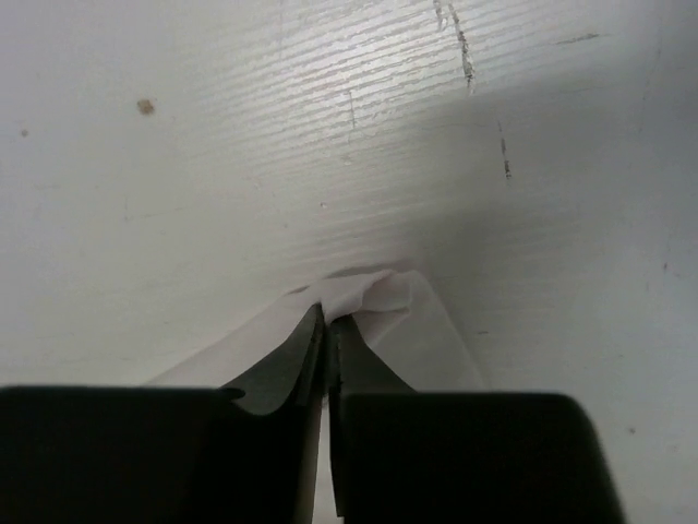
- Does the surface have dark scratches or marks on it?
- Yes, several dark marks.
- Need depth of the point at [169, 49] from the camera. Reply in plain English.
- The estimated depth of the point at [169, 49] from the camera is 14.4 centimeters.
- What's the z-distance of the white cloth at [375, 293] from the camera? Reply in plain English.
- The scene depth at the white cloth at [375, 293] is 15.7 centimeters.
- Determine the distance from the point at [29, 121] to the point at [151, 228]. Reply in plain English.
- distance from the point at [29, 121] to the point at [151, 228] is roughly 6.0 centimeters
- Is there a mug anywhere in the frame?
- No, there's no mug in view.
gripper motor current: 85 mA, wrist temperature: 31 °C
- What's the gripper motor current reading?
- The gripper motor current is 85 mA.
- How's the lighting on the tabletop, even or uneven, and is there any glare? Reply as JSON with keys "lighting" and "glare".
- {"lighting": "uneven", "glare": true}
